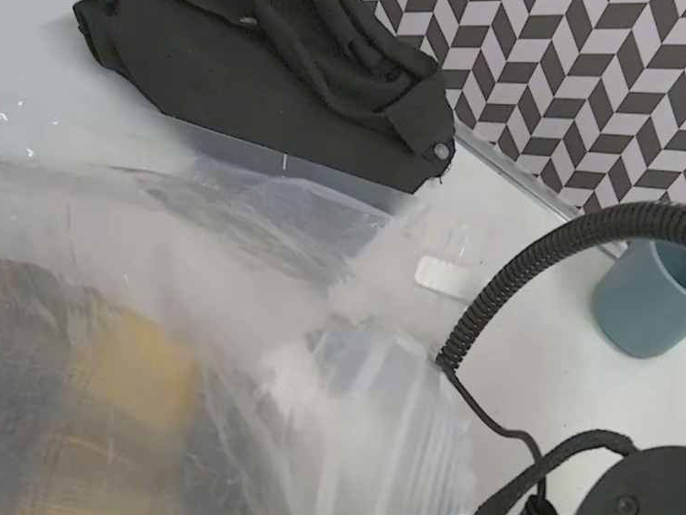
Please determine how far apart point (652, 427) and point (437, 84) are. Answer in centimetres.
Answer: Approximately 27.5 centimetres.
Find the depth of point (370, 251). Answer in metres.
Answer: Approximately 0.444 metres.
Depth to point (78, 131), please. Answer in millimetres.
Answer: Approximately 430 millimetres.
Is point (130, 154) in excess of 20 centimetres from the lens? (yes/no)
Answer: Yes.
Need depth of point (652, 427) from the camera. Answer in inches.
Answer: Approximately 16.8 inches.
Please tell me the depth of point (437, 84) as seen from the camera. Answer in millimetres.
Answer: Approximately 448 millimetres.
